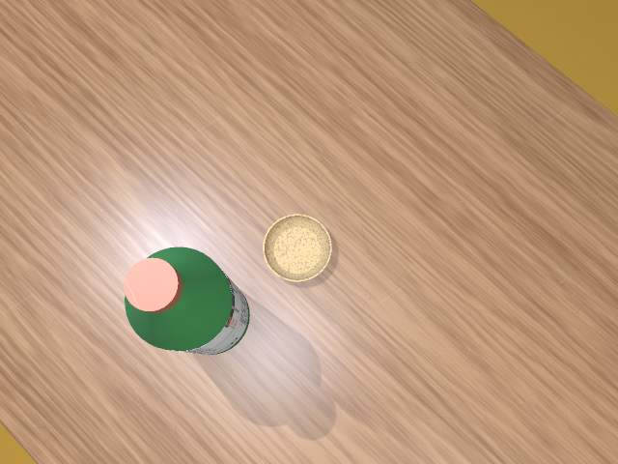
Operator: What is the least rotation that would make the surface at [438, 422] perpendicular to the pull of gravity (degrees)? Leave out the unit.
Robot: 0
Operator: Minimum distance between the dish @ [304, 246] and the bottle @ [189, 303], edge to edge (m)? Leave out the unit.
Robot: 0.03
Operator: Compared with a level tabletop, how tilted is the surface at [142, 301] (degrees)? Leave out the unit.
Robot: 0
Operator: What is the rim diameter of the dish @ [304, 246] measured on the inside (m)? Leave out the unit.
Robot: 0.06
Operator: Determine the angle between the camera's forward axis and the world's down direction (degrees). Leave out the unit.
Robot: 13
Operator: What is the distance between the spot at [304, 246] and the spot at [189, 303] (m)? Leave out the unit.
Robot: 0.20
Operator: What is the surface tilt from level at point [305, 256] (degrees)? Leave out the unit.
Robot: 0
